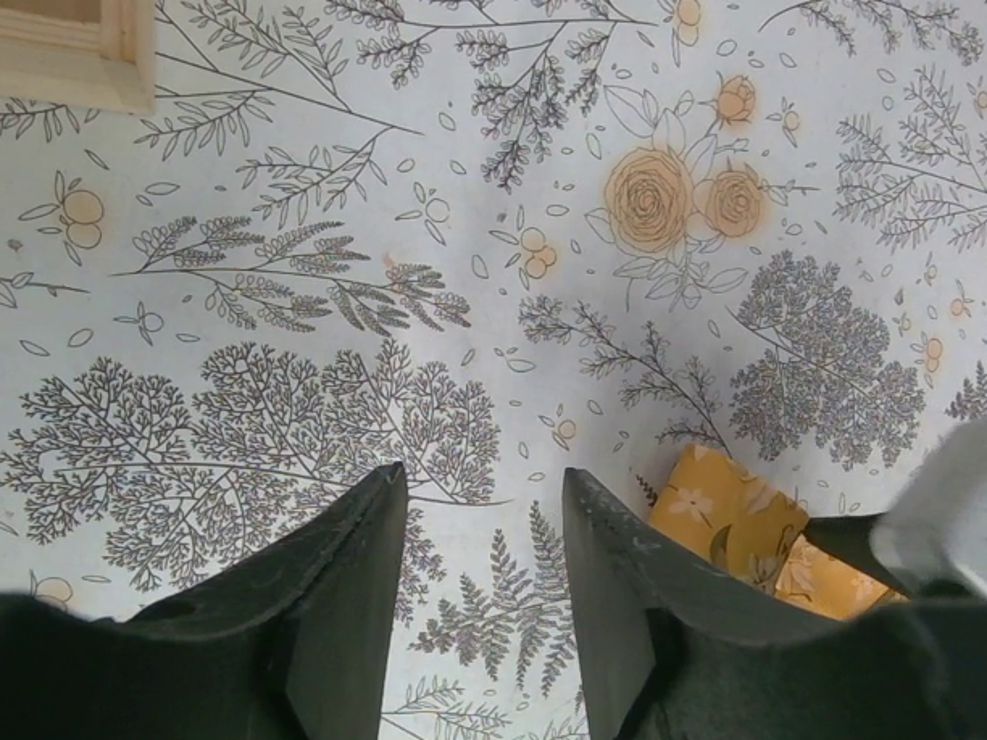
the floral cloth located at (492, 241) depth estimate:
10 inches
